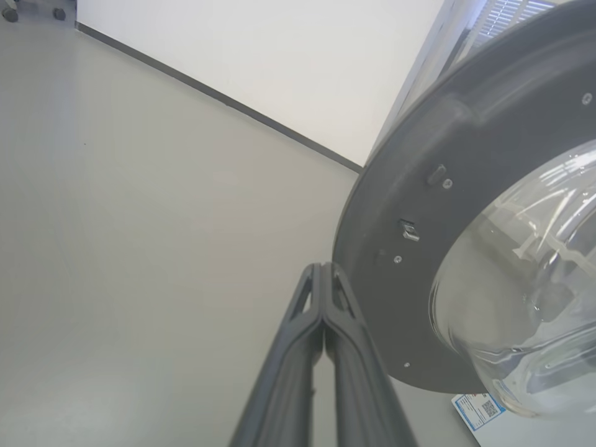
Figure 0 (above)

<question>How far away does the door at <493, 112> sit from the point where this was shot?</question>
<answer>Roughly 175 mm from the viewpoint.</answer>
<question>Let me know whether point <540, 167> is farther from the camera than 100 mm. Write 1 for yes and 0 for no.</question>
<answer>1</answer>
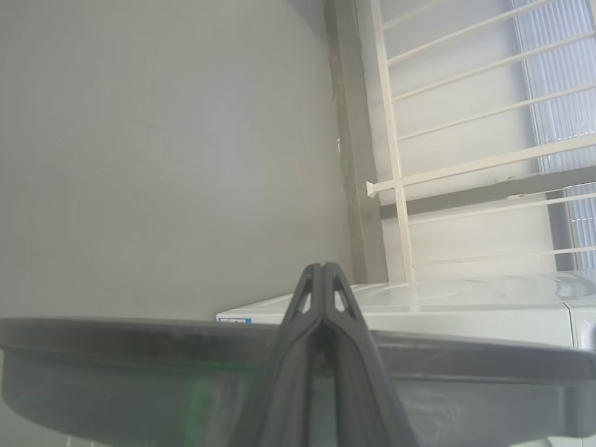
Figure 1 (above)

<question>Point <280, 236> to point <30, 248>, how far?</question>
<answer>546 mm</answer>
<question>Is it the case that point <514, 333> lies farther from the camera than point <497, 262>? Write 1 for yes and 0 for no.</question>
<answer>0</answer>
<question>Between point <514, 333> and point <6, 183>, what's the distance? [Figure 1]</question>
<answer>It's about 707 mm.</answer>
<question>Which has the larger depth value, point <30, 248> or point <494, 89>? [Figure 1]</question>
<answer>Point <494, 89>, it's more distant.</answer>
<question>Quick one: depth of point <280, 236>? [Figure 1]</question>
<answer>The camera is 898 mm from point <280, 236>.</answer>
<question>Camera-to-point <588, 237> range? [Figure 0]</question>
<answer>About 179 mm from the camera.</answer>
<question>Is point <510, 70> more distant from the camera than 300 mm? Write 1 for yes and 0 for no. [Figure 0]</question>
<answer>0</answer>
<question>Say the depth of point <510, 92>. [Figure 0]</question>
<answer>The camera is 171 mm from point <510, 92>.</answer>
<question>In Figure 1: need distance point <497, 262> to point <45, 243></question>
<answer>roughly 1053 mm</answer>
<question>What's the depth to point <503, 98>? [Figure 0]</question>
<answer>Maybe 172 mm.</answer>
